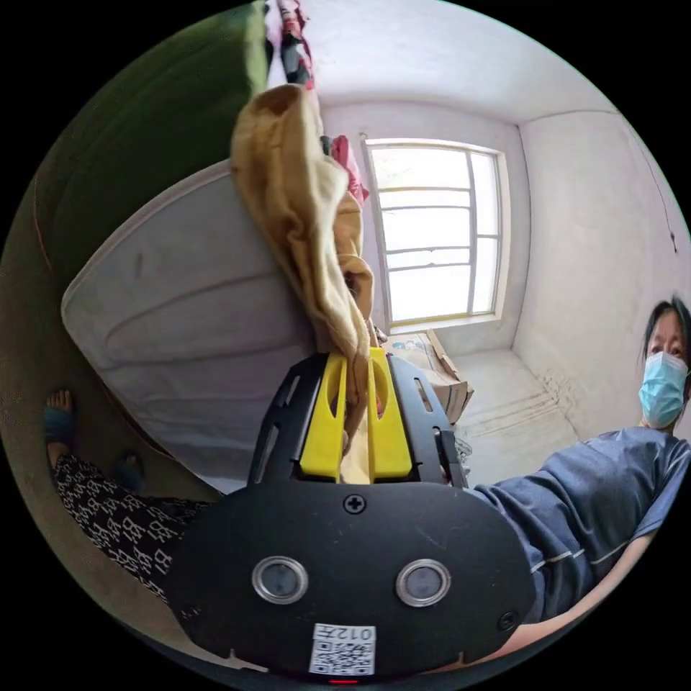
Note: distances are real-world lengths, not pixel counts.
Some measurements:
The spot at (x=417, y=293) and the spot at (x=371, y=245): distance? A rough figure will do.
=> 0.97 m
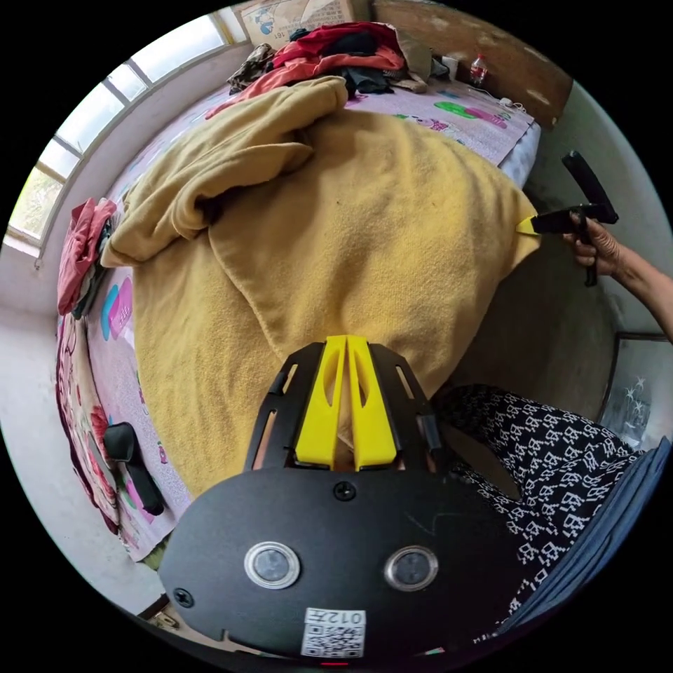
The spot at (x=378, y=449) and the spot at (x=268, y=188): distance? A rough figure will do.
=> 0.31 m
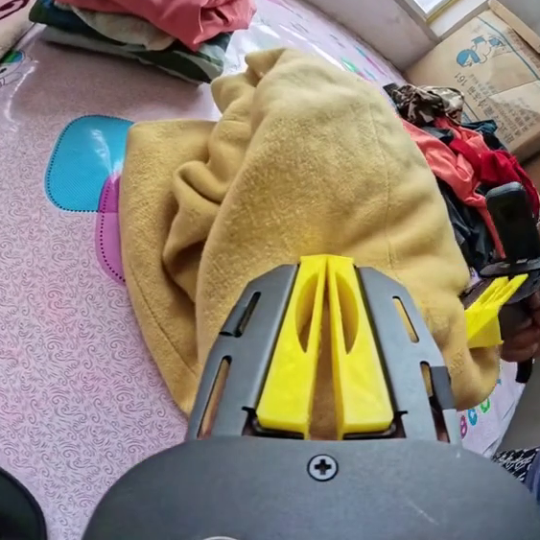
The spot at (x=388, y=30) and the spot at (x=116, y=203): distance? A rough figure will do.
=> 2.15 m
